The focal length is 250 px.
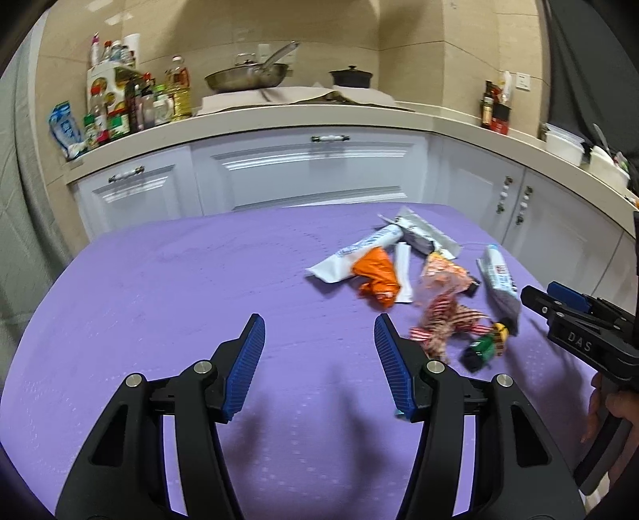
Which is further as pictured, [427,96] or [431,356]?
[427,96]

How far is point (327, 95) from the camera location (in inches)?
25.14

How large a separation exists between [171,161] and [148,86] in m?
0.30

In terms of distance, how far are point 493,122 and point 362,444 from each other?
1.27 m

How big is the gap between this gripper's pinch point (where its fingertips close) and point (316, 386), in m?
0.07

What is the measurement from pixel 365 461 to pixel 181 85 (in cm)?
109.1

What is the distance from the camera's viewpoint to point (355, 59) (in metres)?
1.00

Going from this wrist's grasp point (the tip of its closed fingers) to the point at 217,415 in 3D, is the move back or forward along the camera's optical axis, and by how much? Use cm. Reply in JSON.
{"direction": "back", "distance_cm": 7.0}

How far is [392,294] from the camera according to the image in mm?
228

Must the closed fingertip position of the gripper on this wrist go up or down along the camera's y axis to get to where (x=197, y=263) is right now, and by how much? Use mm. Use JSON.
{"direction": "up", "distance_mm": 29}

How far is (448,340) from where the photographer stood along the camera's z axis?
0.20 metres

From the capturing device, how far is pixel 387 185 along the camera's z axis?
850mm

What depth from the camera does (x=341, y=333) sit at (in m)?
0.21

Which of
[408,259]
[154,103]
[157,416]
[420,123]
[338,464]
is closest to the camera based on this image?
[157,416]

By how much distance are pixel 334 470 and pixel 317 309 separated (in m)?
0.15

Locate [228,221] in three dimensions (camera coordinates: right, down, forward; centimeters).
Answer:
(-15.6, -6.3, 39.1)

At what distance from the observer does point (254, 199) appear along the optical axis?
27.87 inches

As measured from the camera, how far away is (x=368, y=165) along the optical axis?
2.547 feet

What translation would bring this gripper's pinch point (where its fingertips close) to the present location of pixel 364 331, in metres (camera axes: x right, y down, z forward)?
(0.039, 0.031, 0.085)

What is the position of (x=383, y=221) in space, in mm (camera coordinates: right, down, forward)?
(101, -61, 385)

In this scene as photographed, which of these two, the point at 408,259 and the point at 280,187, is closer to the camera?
the point at 408,259

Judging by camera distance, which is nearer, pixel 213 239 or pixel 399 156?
pixel 213 239

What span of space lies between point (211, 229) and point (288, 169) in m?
0.40

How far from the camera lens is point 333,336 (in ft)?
0.69

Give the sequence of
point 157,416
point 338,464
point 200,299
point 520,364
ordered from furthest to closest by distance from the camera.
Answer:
1. point 200,299
2. point 520,364
3. point 338,464
4. point 157,416

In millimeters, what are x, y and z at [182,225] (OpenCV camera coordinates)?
(-244, -60, 383)

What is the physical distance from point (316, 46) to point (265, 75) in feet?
1.82
